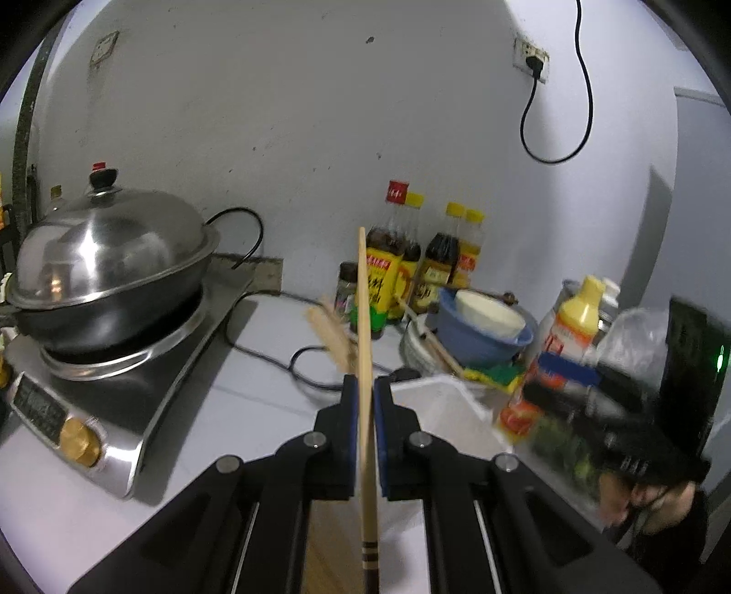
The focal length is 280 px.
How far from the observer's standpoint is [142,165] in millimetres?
401

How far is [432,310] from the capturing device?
1.659ft

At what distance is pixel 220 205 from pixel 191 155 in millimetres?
130

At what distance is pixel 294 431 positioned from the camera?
0.978 ft

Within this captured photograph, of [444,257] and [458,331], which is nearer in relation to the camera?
[458,331]

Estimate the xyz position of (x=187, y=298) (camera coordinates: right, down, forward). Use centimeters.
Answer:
(-20.4, -1.6, 28.2)

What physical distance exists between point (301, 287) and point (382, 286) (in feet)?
0.685

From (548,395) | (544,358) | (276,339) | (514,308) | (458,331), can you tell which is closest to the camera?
(548,395)

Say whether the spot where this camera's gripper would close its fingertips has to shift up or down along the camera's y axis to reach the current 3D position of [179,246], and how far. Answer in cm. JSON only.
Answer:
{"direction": "up", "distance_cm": 10.6}

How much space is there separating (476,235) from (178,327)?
0.512m

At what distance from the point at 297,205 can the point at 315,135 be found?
0.137 metres

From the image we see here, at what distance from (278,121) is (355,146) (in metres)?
0.151

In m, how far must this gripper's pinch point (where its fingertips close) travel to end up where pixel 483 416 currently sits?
0.142

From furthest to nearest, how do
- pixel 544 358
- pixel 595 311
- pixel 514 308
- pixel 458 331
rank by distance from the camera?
pixel 514 308 → pixel 458 331 → pixel 595 311 → pixel 544 358

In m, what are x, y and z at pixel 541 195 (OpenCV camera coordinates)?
(0.397, -0.256, 0.489)

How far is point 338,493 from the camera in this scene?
6.7 centimetres

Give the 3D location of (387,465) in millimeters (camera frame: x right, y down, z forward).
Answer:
(8, 45, 74)

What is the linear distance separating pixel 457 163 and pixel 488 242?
7.11 inches

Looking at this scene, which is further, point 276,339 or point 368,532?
point 276,339

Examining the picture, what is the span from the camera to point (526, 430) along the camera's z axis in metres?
0.298

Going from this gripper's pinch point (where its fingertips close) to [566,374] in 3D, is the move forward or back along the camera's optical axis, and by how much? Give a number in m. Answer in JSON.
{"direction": "forward", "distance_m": 0.056}

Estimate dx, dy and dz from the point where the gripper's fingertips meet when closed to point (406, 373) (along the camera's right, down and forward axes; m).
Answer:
(0.061, 0.050, 0.246)

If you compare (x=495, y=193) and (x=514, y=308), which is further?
(x=514, y=308)

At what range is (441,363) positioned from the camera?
394 millimetres

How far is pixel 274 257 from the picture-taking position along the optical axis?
1.769 feet

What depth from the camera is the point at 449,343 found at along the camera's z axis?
1.315 feet

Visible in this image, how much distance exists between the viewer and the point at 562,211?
19.85 inches
